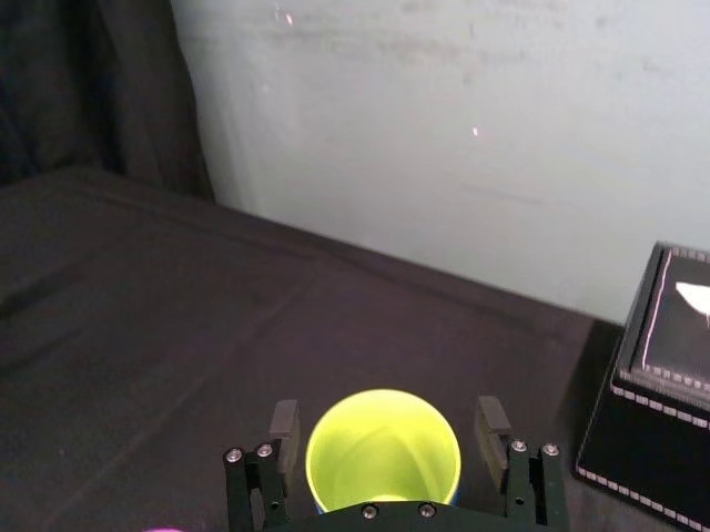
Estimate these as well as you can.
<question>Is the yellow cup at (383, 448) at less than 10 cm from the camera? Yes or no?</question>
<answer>No.</answer>
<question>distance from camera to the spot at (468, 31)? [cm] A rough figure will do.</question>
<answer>~54 cm.</answer>
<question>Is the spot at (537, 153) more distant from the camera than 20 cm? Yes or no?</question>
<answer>Yes.</answer>
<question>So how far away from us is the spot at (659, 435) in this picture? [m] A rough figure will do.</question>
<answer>~0.20 m.</answer>
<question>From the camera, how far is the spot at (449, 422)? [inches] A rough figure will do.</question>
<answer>~12 in.</answer>
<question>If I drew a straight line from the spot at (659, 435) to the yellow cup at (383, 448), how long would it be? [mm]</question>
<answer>~130 mm.</answer>
